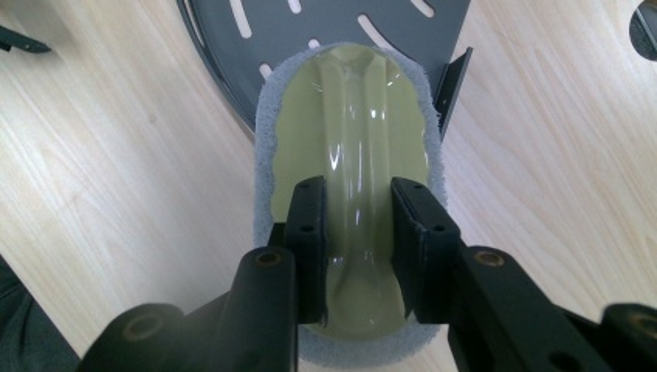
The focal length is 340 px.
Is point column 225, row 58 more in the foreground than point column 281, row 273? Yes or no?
no
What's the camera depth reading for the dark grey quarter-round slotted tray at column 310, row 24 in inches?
9.7
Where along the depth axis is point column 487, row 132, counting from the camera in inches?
10.3
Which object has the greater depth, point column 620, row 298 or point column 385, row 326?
point column 620, row 298
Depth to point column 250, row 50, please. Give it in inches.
9.6
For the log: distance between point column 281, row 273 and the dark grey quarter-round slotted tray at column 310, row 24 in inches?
8.8
